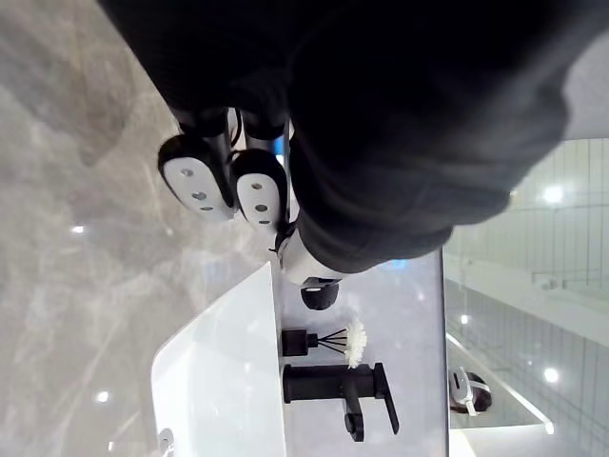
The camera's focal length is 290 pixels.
Query: Could you estimate how far pixel [111, 326] is from the camera (inches)?
Result: 8.4in.
Query: Could you estimate how far pixel [33, 101] is from the camera (inches)?
Result: 6.1in.
Query: Could you estimate how far pixel [276, 227] is from the camera (inches)?
Result: 5.4in.
Query: Could you estimate how far pixel [212, 156] is from the camera (inches)?
Result: 3.9in.
Query: Could you estimate how far pixel [303, 220] is from the camera (inches)?
Result: 3.7in.
Query: Could you estimate how far pixel [58, 336] is from the camera (inches)?
Result: 7.1in.
Query: Give the depth of pixel [162, 321] relative to the camera. Answer in inches.
Result: 10.6in.
Query: Pixel [111, 326] and pixel [33, 101]: distance (inches)?
Result: 5.9in.
